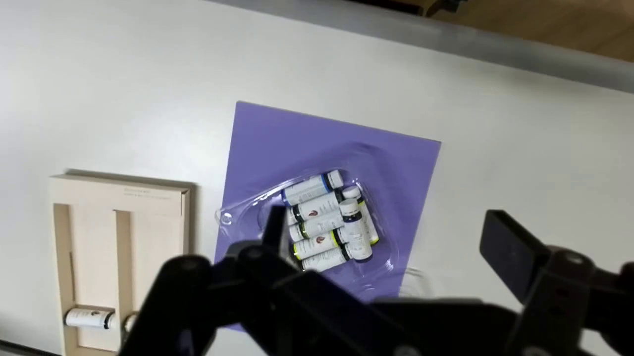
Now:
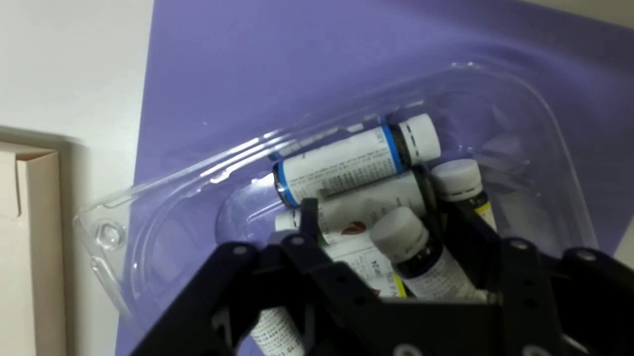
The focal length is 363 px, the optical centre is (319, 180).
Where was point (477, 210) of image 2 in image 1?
[359, 204]
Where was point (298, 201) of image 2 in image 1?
[291, 204]
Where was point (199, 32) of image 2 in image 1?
[249, 140]
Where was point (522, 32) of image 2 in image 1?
[371, 137]
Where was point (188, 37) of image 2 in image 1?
[245, 142]
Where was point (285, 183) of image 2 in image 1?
[285, 197]
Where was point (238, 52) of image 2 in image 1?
[265, 147]
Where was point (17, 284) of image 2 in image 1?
[167, 248]
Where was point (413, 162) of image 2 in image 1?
[333, 187]
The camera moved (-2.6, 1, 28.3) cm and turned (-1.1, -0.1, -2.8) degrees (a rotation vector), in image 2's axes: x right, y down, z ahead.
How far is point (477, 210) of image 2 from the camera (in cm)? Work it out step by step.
Same point in image 1: (359, 204)
Lens distortion: small
Without the rotation = (359, 204) rotated by (1.1, 0.1, 2.8) degrees = (359, 199)
Disparity in x = 359 - 477 = -118 px
Pixels from centre = 359 - 319 = 40 px
Depth = (focal length · move right - pixels from centre · move ahead) / disparity = (363 · (-2.6) - 40 · 28.3) / (-118) = (-943.8 - 1132) / (-118) = -2075.8 / (-118) = 17.6 cm
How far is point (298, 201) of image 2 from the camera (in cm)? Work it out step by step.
Same point in image 1: (291, 204)
Lens distortion: small
Without the rotation = (291, 204) rotated by (1.1, 0.1, 2.8) degrees = (291, 196)
Disparity in x = 291 - 298 = -7 px, too small to triangulate
Depth ≈ 17.7 cm
